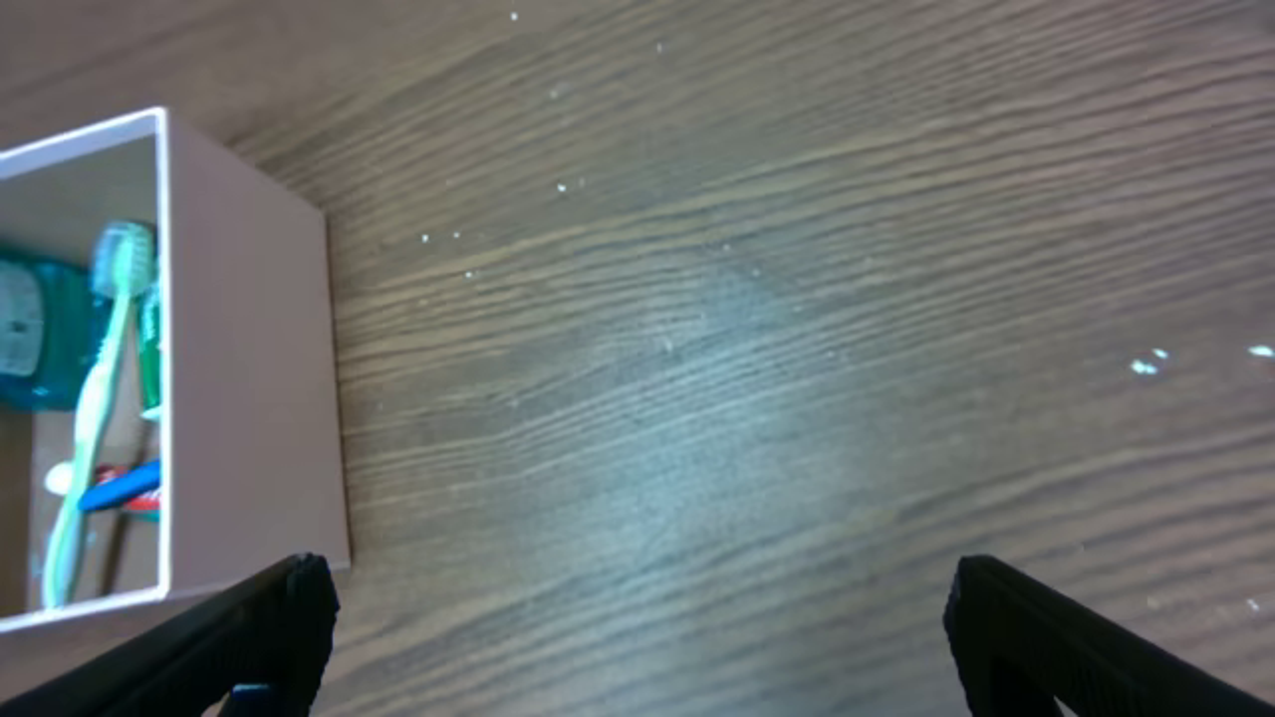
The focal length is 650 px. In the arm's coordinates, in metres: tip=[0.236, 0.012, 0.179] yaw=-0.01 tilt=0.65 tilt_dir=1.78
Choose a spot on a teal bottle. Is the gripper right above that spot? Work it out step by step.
Teal bottle: pixel (54, 311)
Going straight down, the gripper lands at: (702, 525)
Gap right in the image ≈ -0.323 m
Gap up in the image ≈ 0.099 m
Image right, in the arm's axes = (cos(yaw), sin(yaw)) = (cos(-0.01), sin(-0.01)) = (1.000, -0.010)
Image up, in the arm's axes = (-sin(yaw), cos(yaw)) = (0.010, 1.000)
Move = gap right * image right + gap up * image up = -0.323 * (1.000, -0.010) + 0.099 * (0.010, 1.000) = (-0.322, 0.102) m
Goal = tip + move = (0.236, 0.012) + (-0.322, 0.102) = (-0.086, 0.114) m
Length of the move = sqrt((-0.322)^2 + 0.102^2) = 0.338 m
Lined up (within 0.02 m)? 0.338 >= 0.02, so no
